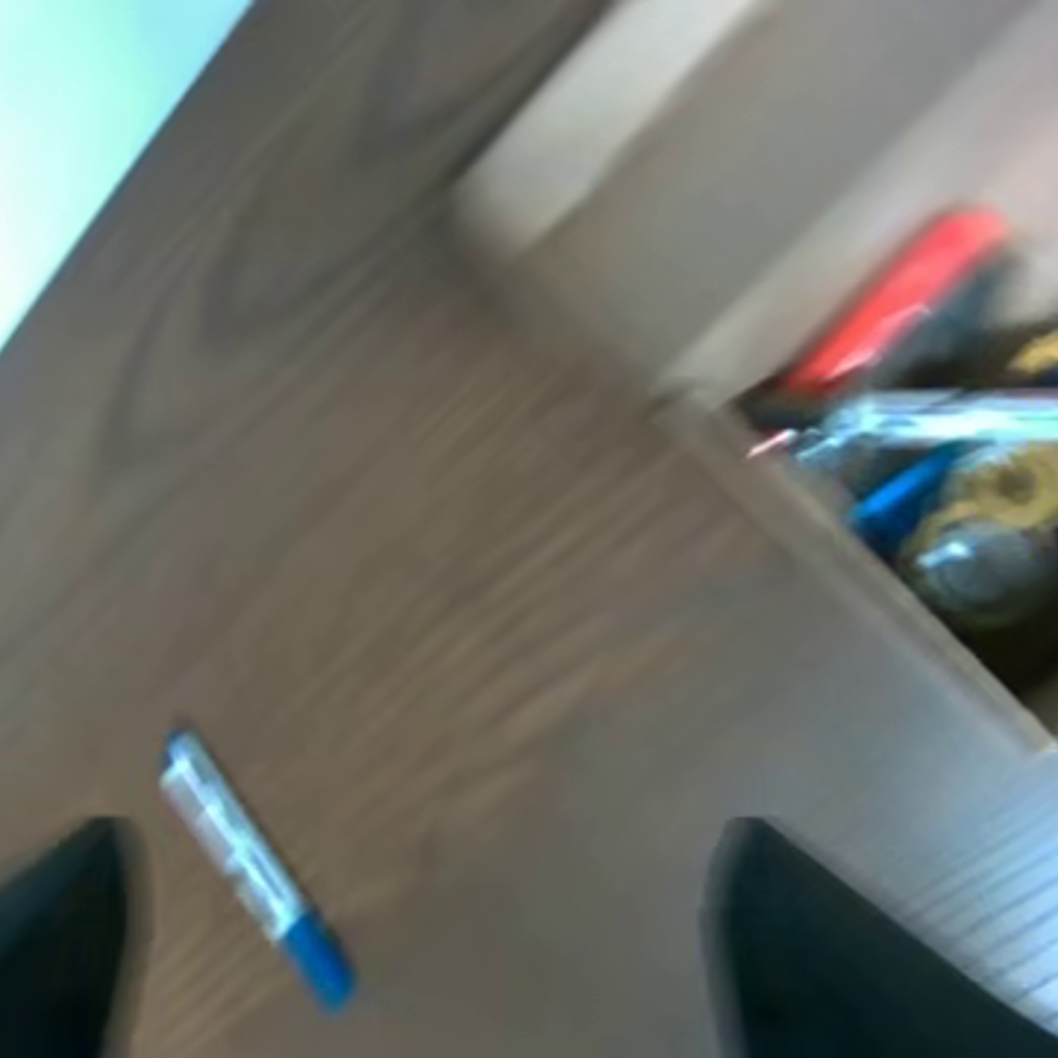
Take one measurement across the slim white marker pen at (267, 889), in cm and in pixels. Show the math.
True size ~ 14.6 cm
Opposite edges: (165, 742), (345, 1003)
Apparent size = sqrt((345 - 165)**2 + (1003 - 742)**2) = 317 px
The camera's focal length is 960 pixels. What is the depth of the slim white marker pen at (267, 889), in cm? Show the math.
Distance = focal length * true size / apparent size = 960 * 14.6 / 317 = 44.2 cm
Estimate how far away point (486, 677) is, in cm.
40.1
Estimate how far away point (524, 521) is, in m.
0.40
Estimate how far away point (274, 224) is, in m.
0.45
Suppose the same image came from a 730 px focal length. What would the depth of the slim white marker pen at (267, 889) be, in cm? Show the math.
Distance = focal length * true size / apparent size = 730 * 14.6 / 317 = 33.6 cm
